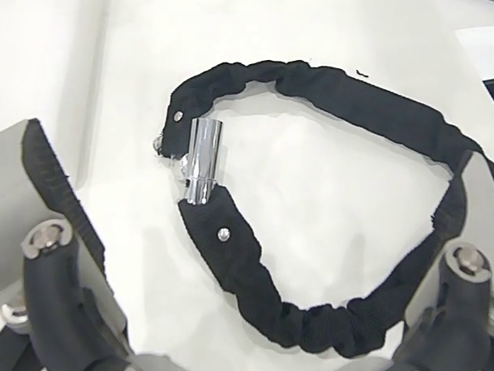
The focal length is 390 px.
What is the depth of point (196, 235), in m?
0.21
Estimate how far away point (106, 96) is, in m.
0.28
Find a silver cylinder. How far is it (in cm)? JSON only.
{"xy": [205, 160], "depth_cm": 21.5}
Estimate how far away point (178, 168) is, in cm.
25.0
